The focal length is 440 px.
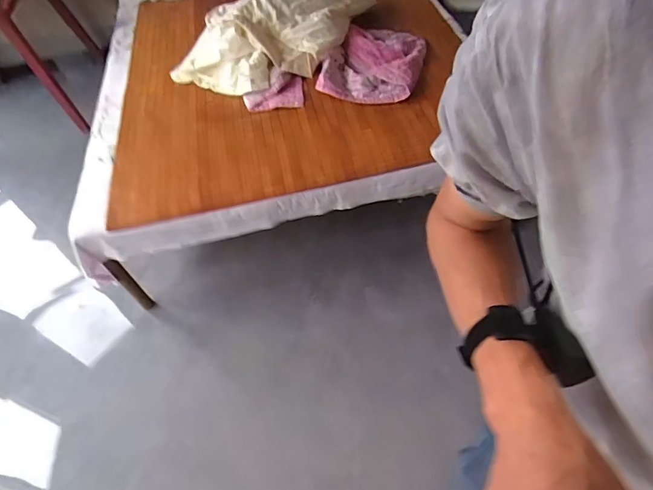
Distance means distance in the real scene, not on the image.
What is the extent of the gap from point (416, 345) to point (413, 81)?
96.0cm

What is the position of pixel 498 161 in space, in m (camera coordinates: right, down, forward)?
(0.117, -0.057, 0.299)

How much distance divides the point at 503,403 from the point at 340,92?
1446mm

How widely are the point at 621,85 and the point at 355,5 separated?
1.860 meters

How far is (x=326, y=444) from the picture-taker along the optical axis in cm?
145.9

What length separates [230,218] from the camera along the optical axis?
54.45 inches

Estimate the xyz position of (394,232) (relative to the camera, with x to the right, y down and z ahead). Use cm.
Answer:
(28.5, -5.2, 183.3)

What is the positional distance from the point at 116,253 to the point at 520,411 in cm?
145.0

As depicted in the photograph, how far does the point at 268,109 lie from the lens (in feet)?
5.353

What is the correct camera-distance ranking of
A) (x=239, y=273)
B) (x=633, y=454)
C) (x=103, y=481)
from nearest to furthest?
(x=633, y=454) < (x=103, y=481) < (x=239, y=273)

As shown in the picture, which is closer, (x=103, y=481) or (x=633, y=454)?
(x=633, y=454)

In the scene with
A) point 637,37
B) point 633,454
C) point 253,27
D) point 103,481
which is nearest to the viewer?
point 637,37

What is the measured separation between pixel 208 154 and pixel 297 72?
487mm

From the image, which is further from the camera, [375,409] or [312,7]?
[312,7]

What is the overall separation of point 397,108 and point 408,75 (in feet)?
0.498

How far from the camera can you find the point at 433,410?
1.453 m

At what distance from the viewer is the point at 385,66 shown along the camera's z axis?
5.367ft

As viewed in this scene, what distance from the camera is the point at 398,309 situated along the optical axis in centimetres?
164.6

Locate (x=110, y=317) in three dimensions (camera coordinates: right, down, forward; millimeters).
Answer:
(-943, 315, 1909)

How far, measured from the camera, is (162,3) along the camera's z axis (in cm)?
235.9

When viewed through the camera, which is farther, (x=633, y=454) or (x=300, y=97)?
(x=300, y=97)

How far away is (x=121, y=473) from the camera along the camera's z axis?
1477mm

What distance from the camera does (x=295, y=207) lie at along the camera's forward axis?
1428mm
